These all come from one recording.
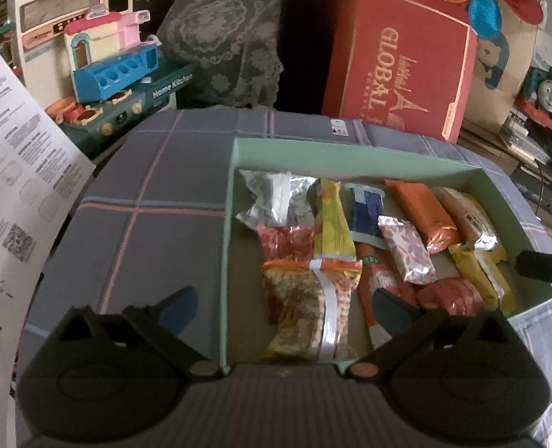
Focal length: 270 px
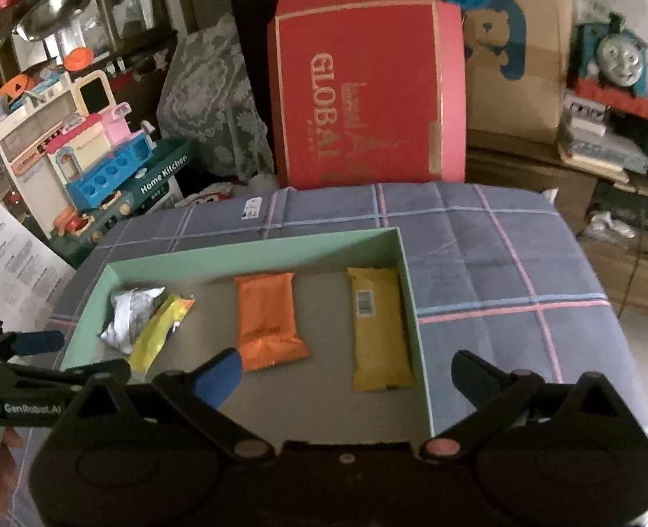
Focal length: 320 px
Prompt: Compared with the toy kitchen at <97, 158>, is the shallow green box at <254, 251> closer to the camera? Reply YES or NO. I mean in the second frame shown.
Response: YES.

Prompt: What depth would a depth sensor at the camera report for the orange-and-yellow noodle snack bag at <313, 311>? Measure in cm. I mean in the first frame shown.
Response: Approx. 17.3 centimetres.

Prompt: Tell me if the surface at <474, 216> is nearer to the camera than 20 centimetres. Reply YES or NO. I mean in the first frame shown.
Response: NO.

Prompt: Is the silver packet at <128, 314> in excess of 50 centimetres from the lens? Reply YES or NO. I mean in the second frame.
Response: NO.

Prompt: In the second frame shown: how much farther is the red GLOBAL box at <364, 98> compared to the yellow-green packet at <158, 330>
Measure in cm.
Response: Approx. 16.4 centimetres.

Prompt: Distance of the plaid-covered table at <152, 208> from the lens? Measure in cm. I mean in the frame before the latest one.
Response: Approx. 28.9 centimetres.

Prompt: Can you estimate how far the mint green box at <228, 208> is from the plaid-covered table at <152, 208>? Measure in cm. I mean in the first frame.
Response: Approx. 12.0 centimetres.

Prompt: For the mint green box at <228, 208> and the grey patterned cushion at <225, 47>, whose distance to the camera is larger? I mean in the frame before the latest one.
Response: The grey patterned cushion.

